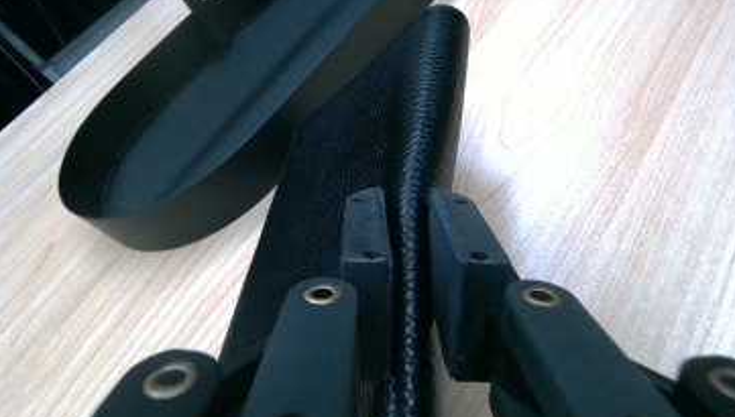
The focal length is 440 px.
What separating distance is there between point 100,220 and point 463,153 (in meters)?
0.171

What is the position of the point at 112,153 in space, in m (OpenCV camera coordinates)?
(-0.167, -0.036, 0.286)

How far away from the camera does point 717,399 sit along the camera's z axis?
5.3 centimetres

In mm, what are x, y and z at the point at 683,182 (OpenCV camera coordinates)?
(103, -9, 145)

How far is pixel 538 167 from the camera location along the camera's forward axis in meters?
0.168

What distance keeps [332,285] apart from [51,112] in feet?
1.445

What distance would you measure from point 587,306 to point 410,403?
80mm

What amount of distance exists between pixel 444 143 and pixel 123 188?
22.2 centimetres

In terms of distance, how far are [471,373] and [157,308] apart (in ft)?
0.550

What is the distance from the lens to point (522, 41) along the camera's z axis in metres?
0.210

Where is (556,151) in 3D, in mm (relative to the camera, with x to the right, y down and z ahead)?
(72, -22, 169)

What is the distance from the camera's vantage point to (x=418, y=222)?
0.104 metres

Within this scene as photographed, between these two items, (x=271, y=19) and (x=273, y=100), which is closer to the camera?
(x=273, y=100)

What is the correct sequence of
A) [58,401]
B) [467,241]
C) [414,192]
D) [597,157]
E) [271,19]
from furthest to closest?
[271,19] > [58,401] > [597,157] > [414,192] > [467,241]

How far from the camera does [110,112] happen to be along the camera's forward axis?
0.282m

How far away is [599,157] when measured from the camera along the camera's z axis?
16.1cm

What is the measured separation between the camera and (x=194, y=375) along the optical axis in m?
0.058

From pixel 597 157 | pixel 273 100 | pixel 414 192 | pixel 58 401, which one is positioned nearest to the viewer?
pixel 414 192

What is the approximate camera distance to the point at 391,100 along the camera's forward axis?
0.156 meters

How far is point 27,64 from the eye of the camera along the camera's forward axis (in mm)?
1349

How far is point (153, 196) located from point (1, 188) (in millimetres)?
188

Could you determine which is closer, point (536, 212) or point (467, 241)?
point (467, 241)
